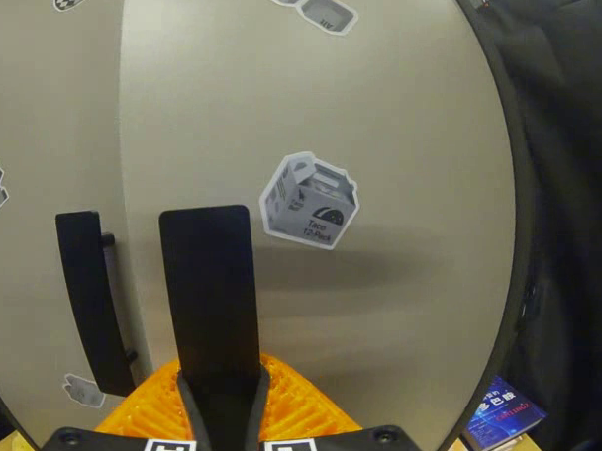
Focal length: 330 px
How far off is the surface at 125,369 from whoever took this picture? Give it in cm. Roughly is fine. 15cm
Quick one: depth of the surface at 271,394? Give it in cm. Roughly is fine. 10cm
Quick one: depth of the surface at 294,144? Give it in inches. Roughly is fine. 6in
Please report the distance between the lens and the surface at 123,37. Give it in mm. 126mm
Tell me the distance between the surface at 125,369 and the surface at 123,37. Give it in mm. 221mm
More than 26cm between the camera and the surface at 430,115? nope
